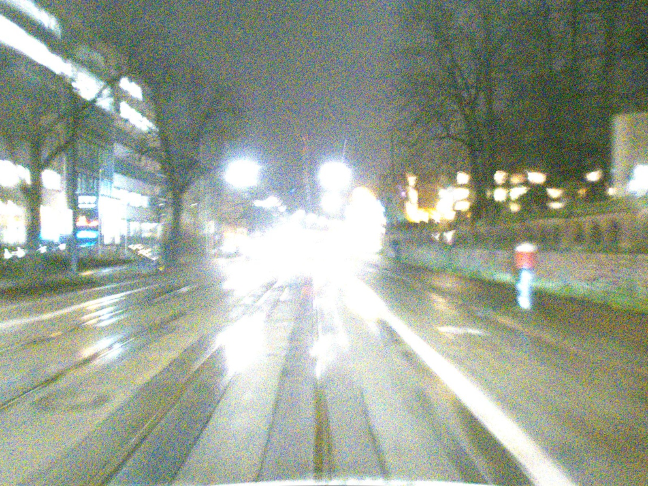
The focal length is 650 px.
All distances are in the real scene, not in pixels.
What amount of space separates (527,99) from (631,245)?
1484 cm

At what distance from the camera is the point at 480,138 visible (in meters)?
35.3

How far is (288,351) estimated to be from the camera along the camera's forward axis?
9187 mm

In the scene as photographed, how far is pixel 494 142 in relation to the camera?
118ft

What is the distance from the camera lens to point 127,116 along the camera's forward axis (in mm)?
44440

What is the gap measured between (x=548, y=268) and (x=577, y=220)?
2.37 meters

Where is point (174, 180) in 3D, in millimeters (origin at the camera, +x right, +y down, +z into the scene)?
(-9645, -3843, 42356)

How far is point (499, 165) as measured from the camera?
35.7 metres

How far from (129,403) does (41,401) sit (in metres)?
0.91

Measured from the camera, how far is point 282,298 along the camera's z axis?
16.9 metres

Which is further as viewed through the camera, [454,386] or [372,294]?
[372,294]

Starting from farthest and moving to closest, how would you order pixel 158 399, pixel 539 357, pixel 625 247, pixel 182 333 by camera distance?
1. pixel 625 247
2. pixel 182 333
3. pixel 539 357
4. pixel 158 399

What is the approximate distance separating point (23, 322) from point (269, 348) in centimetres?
668

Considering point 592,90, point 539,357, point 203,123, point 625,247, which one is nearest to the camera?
point 539,357

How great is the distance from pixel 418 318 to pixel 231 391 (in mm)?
7334

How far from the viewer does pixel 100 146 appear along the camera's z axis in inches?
952

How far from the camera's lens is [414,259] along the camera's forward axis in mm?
43509

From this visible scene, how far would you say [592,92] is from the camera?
89.4ft

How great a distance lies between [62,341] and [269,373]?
4515mm

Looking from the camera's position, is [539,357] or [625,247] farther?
[625,247]

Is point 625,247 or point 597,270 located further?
point 597,270

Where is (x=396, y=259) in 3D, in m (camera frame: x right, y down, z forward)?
(5.20, 1.12, 46.94)

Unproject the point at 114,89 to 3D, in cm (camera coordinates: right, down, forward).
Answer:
(-791, -552, 2476)
